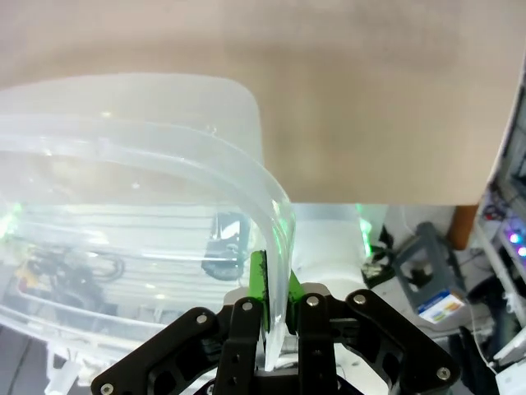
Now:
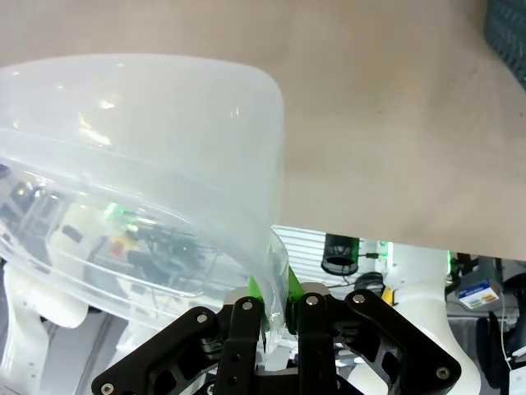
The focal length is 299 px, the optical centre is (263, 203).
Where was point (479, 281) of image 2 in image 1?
[437, 290]
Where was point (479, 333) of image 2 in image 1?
[454, 350]
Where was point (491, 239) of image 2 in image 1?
[397, 173]
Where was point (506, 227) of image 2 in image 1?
[411, 147]
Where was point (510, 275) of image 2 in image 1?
[474, 283]
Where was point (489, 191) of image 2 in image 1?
[356, 86]
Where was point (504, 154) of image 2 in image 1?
[351, 22]
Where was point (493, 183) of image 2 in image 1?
[356, 72]
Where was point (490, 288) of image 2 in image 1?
[451, 295]
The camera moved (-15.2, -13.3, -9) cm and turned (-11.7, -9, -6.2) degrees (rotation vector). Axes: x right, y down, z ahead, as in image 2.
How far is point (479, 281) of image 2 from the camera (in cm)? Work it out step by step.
In image 1: (437, 290)
Lens distortion: too large to triangulate
Depth by eye ≈ 125.2 cm
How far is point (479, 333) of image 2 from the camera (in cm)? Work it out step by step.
In image 1: (454, 350)
Lens distortion: too large to triangulate
Depth by eye ≈ 196.1 cm
